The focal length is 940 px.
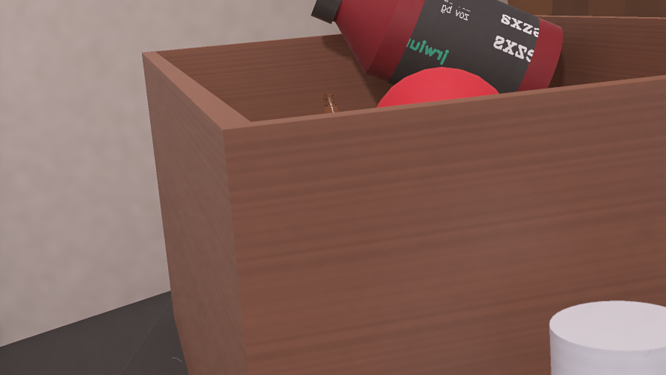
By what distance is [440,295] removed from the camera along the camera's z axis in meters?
0.228

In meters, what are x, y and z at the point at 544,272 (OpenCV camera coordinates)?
(0.053, 0.021, 0.234)

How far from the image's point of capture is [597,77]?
0.543 meters

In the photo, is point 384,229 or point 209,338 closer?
point 384,229

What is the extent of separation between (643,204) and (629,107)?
25 mm

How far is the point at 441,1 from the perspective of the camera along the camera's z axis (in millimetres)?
524

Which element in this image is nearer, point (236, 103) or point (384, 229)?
point (384, 229)

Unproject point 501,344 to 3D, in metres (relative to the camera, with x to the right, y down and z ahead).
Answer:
(0.042, 0.039, 0.235)

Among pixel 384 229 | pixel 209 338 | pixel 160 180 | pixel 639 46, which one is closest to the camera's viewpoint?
pixel 384 229

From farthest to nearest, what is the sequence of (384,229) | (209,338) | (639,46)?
(639,46), (209,338), (384,229)

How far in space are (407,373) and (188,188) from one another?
5.22 inches

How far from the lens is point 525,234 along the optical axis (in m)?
0.231

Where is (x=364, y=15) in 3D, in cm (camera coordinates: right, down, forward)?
(1.8, -9.7, 53.0)

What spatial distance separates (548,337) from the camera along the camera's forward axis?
238 mm

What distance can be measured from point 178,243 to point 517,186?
0.244m

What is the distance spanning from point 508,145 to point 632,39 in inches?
12.20

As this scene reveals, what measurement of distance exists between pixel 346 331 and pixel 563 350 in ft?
0.171

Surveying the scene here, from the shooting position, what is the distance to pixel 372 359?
8.94 inches

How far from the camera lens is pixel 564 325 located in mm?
206

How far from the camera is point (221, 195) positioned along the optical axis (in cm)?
22.7

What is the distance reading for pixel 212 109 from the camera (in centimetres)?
24.7

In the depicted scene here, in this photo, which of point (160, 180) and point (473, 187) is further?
point (160, 180)

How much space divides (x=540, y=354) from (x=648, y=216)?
0.044 metres
